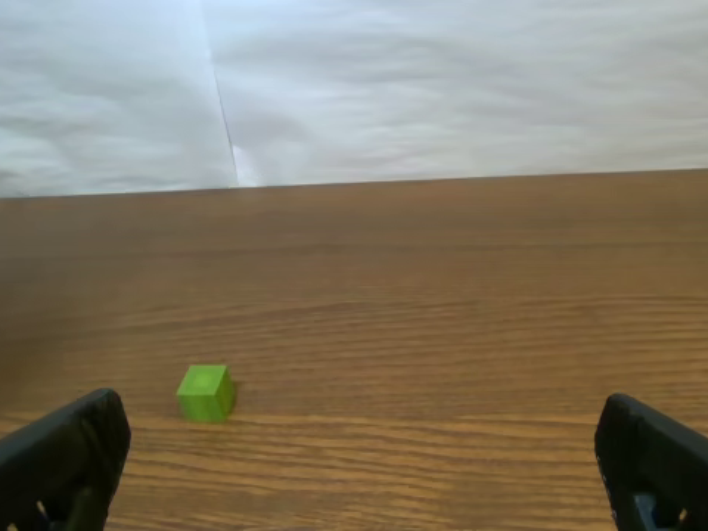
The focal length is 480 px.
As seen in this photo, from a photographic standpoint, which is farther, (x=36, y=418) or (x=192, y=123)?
(x=192, y=123)

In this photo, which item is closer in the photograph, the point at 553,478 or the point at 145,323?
the point at 553,478

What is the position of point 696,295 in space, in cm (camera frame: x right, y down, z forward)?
(28.1, 2.5, 38.6)

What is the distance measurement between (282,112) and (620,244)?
0.410 m

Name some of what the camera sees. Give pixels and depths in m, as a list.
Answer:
- pale wall (478, 74): 0.553 m
- green cube (204, 391): 0.308 m

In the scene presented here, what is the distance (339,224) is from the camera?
54.4cm

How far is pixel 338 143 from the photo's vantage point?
2.015ft

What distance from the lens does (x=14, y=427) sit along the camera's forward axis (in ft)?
1.081

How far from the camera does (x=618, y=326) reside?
364mm

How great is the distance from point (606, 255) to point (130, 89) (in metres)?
0.579

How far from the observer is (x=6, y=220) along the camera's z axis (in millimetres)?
634

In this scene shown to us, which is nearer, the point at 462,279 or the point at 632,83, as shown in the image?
the point at 462,279

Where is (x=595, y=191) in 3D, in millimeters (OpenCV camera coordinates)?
(285, -88, 562)

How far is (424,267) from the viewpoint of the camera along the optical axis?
0.456 meters

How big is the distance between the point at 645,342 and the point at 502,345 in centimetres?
10.3

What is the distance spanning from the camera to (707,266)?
1.372ft

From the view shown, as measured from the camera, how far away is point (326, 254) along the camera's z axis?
1.607 ft

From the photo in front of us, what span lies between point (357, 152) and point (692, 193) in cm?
39.3
